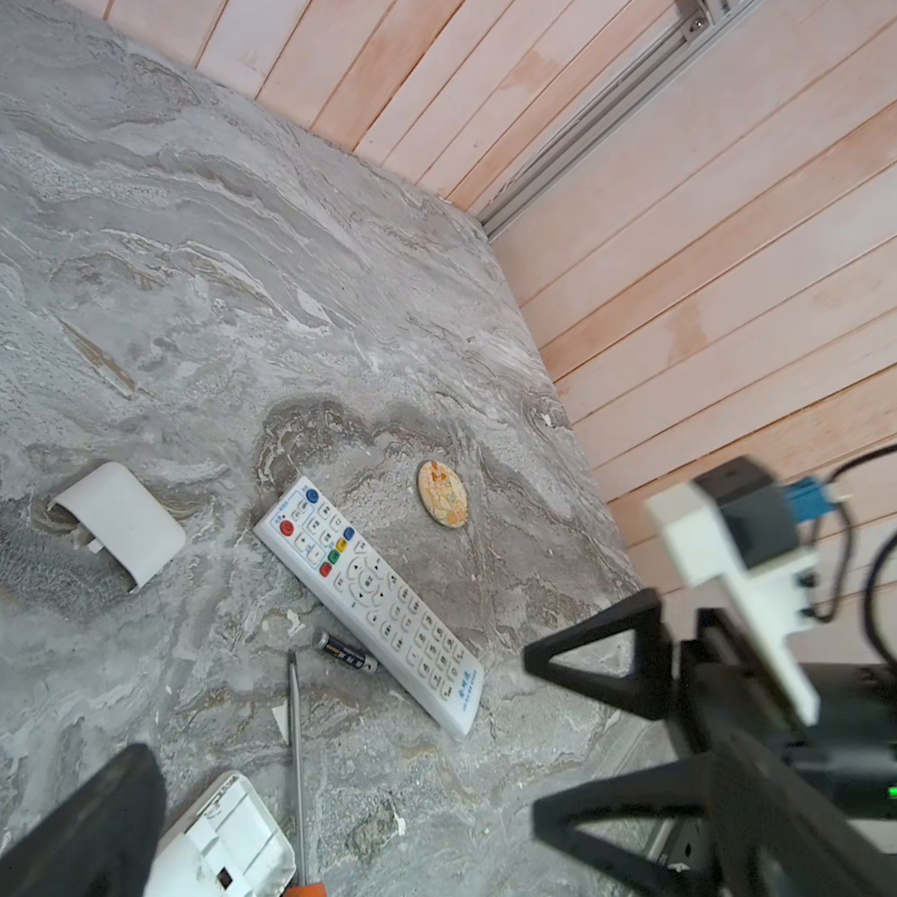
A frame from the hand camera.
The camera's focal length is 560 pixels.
Suppose the left side of the image were blacked out. Would the white remote be hidden?
a. no b. yes
b. yes
For someone standing in front of the camera and facing it, is the white remote to their right or left?
a. left b. right
b. right
